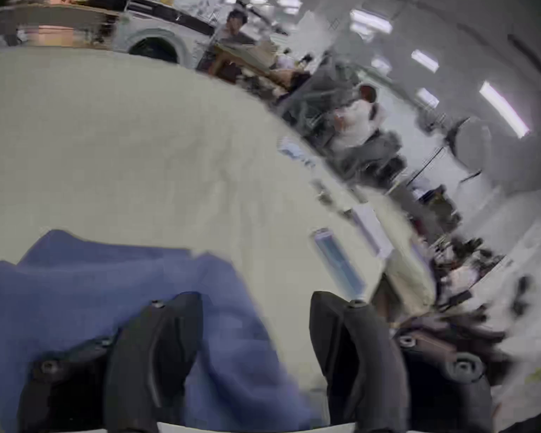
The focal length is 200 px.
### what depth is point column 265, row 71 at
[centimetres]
about 127.4 cm

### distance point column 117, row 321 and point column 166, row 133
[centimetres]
about 31.1 cm

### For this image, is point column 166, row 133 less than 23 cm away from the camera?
no

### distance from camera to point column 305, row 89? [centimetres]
about 121.6 cm

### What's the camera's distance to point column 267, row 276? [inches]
about 9.9 in

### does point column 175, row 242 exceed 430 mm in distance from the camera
no

